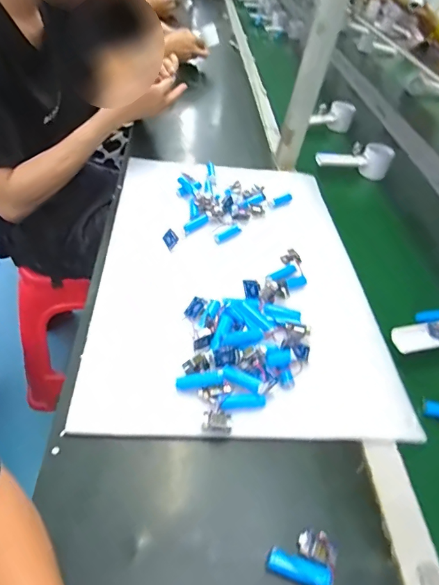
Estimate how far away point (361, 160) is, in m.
0.85
